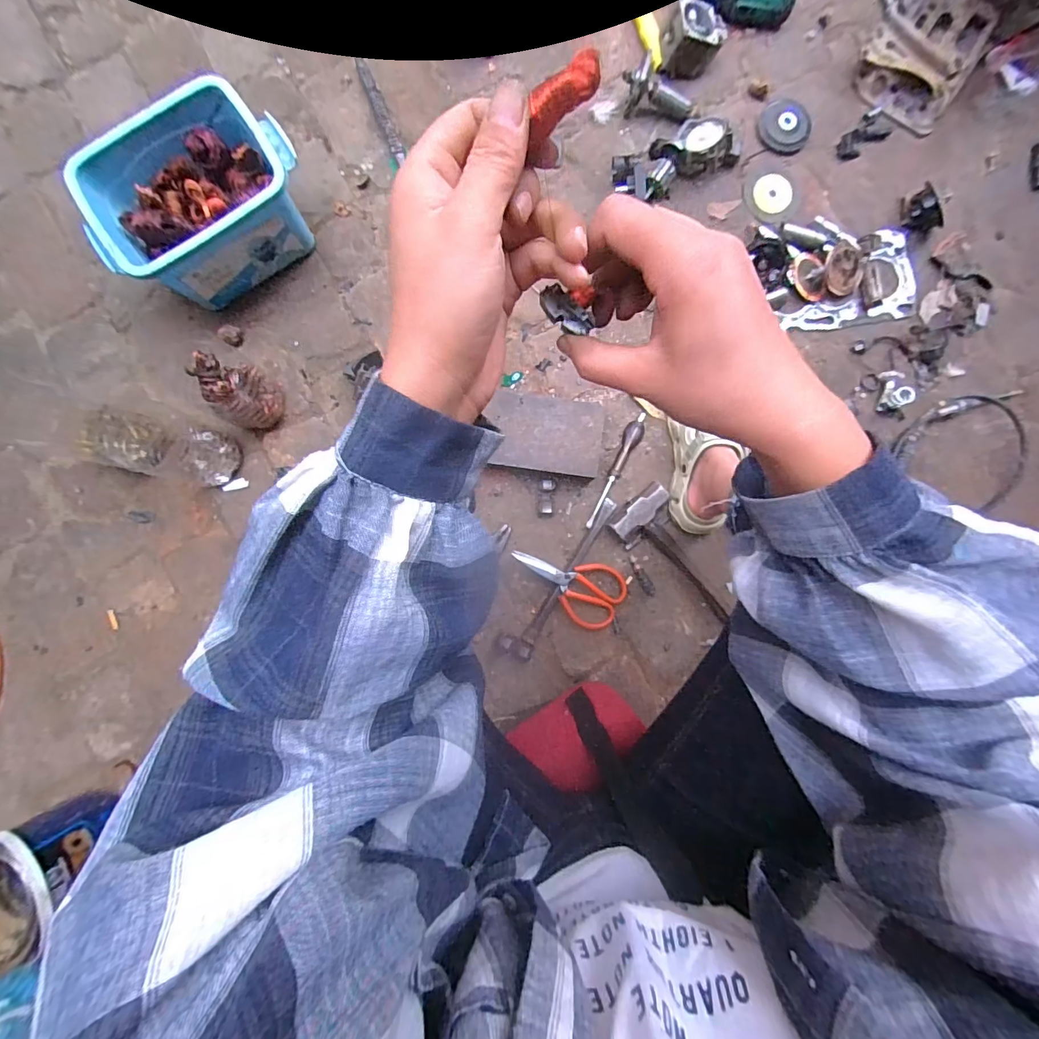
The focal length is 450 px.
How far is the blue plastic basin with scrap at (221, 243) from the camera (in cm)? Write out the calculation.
Opposite edges: (98, 258), (289, 139)
Actual size ~ 34.4 cm
Size in pixels = sqrt((289 - 98)**2 + (258 - 139)**2) = 225 px
Distance from the camera = focal length * actual size / size in pixels = 450 * 34.4 / 225 = 68.8 cm
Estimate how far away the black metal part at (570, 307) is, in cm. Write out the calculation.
Opposite edges: (541, 291), (592, 331)
Actual size ~ 3.4 cm
Size in pixels = sqrt((592 - 541)**2 + (331 - 291)**2) = 65 px
Distance from the camera = focal length * actual size / size in pixels = 450 * 3.4 / 65 = 23.5 cm
